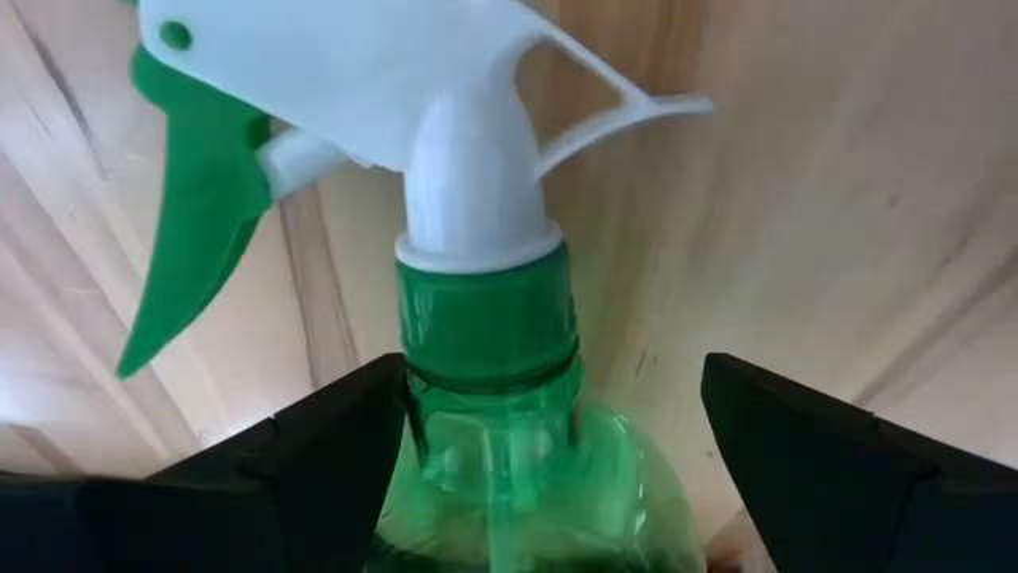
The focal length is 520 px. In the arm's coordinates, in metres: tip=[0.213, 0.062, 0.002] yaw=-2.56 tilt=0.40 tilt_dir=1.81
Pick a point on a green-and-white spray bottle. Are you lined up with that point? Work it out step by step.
Green-and-white spray bottle: pixel (535, 487)
Spot straight below the gripper: (560, 380)
Error right in the image ≈ -0.003 m
Error up in the image ≈ -0.003 m
Image right, in the arm's axes = (cos(yaw), sin(yaw)) = (cos(-2.56), sin(-2.56)) = (-0.836, -0.549)
Image up, in the arm's axes = (-sin(yaw), cos(yaw)) = (0.549, -0.836)
Move = error right × image right + error up × image up = -0.003 × (-0.836, -0.549) + (-0.003) × (0.549, -0.836) = (0.001, 0.004) m
New position = tip + move = (0.213, 0.062) + (0.001, 0.004) = (0.214, 0.066) m
Length of the move = √(0.001² + 0.004²) = 0.004 m
Lined up (within 0.02 m)? 0.004 < 0.02, so yes
